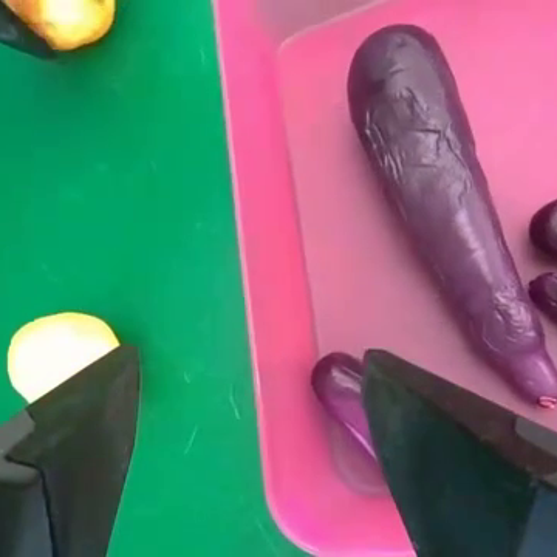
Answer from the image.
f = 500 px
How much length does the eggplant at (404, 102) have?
around 14.7 cm
